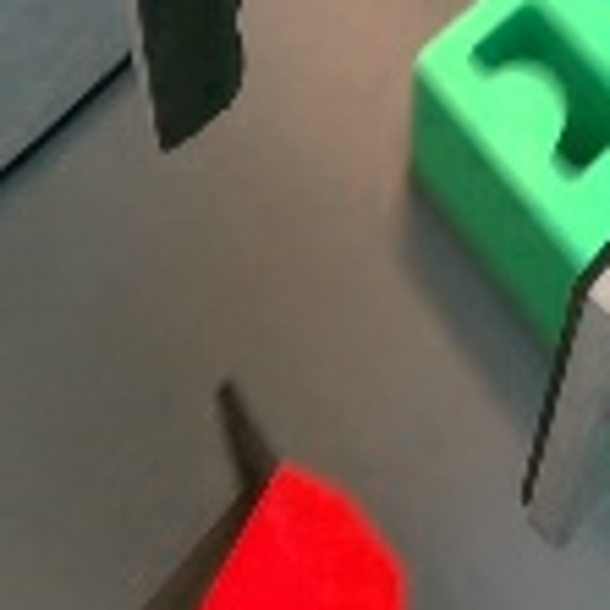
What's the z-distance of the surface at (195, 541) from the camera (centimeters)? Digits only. 33.5
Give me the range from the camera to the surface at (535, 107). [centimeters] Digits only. 34.5
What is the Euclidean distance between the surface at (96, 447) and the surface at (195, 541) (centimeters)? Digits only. 5.3
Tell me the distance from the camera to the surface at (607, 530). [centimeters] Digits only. 32.7
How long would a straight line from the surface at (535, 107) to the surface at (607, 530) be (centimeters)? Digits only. 12.8
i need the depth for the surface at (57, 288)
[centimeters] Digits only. 38.4
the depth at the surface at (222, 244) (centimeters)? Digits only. 38.8
